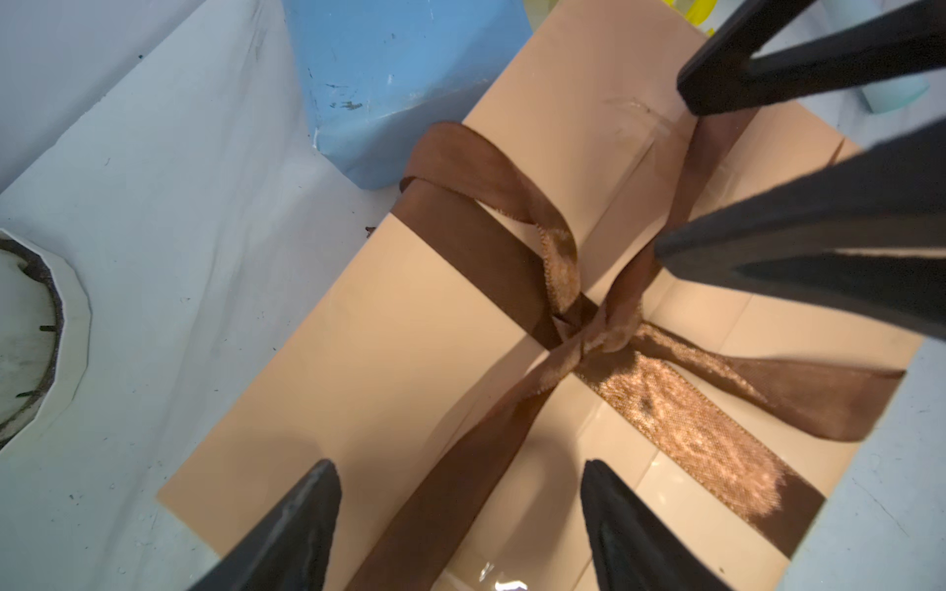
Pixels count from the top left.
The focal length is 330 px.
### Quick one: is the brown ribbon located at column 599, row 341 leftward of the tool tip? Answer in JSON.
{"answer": false}

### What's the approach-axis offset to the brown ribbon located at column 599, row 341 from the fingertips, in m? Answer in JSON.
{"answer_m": 0.019}

